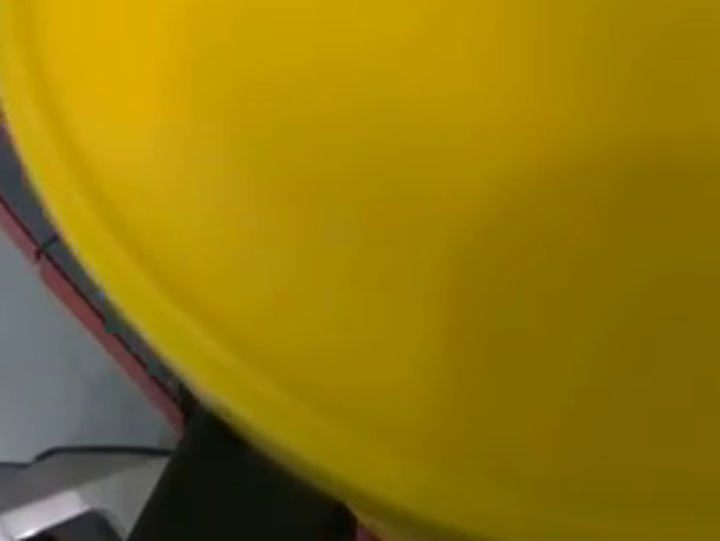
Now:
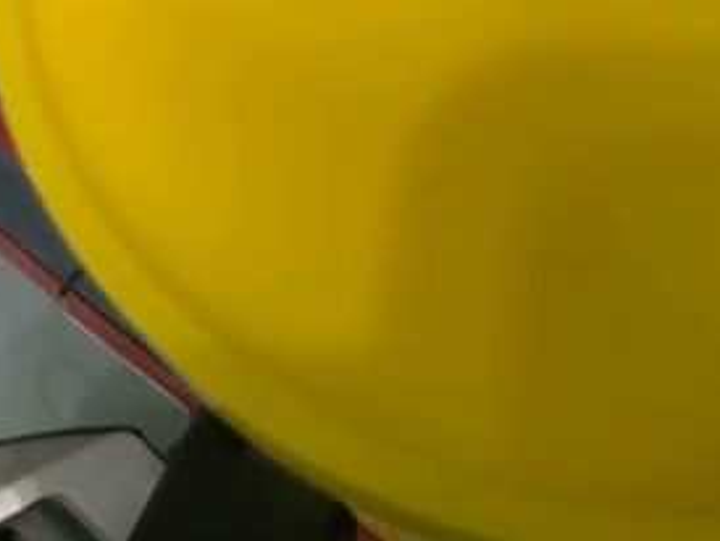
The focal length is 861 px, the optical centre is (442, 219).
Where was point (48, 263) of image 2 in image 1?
[26, 224]
